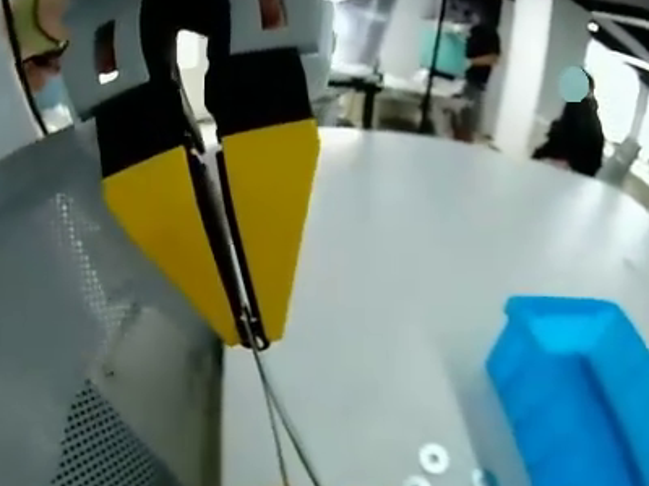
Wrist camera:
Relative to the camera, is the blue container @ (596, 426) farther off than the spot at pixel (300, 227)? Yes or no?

yes

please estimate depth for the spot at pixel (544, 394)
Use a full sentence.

The range from the camera to the spot at pixel (544, 394) is 140 mm.

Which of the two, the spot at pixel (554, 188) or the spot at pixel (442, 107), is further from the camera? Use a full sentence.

Looking at the spot at pixel (554, 188) and the spot at pixel (442, 107), the one further back is the spot at pixel (442, 107).

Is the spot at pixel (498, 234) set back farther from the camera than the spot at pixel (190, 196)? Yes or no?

yes

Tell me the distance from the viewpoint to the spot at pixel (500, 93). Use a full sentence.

The z-distance from the camera to the spot at pixel (500, 93) is 3586 mm.

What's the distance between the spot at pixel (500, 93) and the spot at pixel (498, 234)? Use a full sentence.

The vector from the spot at pixel (500, 93) to the spot at pixel (498, 234) has a length of 4227 mm.

